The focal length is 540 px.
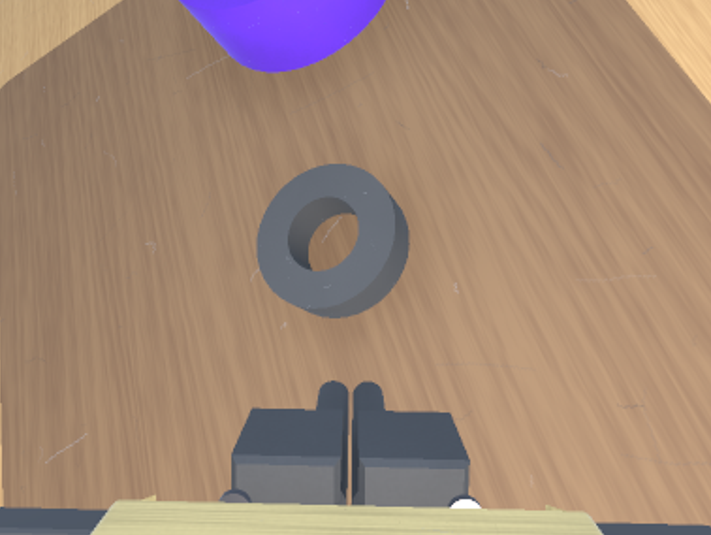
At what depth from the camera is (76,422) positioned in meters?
0.266

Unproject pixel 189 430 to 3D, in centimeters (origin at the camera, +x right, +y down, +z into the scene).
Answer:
(-7.4, 7.2, 24.0)

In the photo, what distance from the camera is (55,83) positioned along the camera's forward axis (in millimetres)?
356

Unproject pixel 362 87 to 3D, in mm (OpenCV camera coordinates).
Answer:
(3, -86, 257)

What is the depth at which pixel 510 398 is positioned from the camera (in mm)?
194

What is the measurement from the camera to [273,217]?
0.232 metres

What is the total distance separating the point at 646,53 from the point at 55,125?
334 mm

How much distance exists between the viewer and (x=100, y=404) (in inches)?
10.36

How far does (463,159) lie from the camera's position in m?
0.227

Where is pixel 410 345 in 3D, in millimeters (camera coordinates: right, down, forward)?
(22, 30, 213)

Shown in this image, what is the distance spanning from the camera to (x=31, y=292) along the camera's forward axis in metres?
0.305

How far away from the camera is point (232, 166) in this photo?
0.274 metres

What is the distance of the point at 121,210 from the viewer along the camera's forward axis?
0.296 metres

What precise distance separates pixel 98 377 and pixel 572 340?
21.9cm

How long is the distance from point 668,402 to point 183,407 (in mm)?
191
